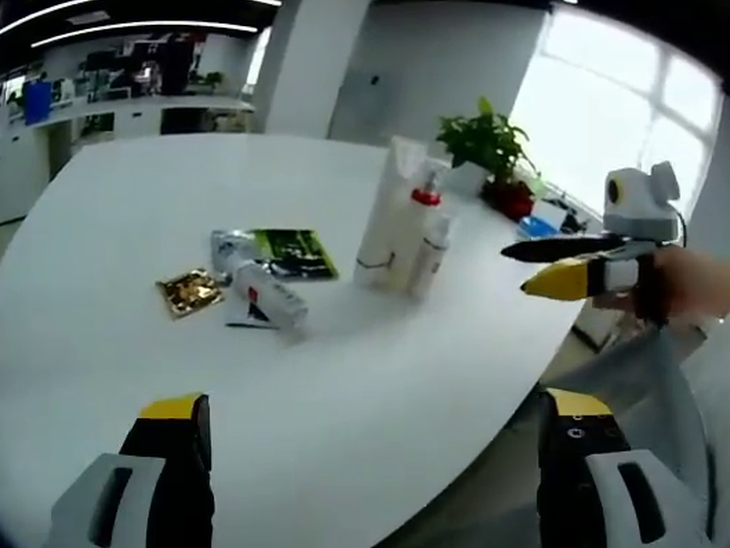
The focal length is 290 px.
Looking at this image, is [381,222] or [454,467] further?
[381,222]

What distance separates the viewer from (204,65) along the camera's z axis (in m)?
3.861

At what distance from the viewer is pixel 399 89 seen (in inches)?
103.28

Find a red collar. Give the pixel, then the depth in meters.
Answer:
(424, 198), 0.334 meters

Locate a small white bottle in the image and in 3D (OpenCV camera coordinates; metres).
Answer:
[431,258], at (0.079, -0.018, 0.343)

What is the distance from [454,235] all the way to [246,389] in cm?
54.5

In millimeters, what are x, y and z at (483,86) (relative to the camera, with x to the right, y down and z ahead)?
(1035, -1639, 2021)

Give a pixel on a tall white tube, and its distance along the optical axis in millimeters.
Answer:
(382,216), 317 millimeters

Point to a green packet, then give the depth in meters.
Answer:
(294, 253), 0.386 meters

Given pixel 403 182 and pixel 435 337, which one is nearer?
pixel 403 182

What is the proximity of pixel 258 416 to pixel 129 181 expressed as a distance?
0.562 metres

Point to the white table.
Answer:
[352, 388]

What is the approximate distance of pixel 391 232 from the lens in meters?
0.336

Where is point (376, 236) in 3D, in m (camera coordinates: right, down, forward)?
(0.013, -0.042, 0.332)

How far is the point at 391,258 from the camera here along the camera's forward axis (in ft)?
1.236

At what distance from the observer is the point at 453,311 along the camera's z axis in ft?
1.258

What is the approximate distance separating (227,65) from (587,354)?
676.5 centimetres

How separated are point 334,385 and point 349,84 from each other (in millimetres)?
3713

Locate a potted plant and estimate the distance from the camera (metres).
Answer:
[490, 147], 0.882 metres

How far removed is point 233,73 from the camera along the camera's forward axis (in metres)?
4.306

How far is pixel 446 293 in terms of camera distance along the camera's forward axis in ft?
1.368

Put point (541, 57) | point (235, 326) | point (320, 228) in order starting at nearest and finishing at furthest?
point (235, 326) → point (320, 228) → point (541, 57)

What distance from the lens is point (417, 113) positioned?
2572mm
